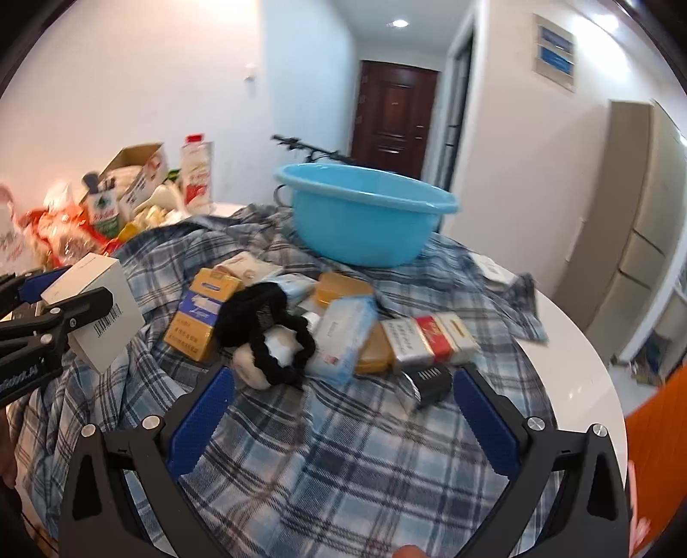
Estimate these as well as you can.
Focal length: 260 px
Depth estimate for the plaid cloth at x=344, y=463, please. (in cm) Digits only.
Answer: 15.9
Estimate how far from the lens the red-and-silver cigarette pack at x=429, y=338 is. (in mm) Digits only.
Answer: 241
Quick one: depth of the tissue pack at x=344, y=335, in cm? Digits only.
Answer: 21.4
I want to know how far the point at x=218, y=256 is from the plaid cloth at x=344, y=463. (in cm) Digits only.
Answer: 30.6
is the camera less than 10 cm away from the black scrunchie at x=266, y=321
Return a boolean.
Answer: False
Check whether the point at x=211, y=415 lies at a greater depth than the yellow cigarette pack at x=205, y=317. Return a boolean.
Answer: False
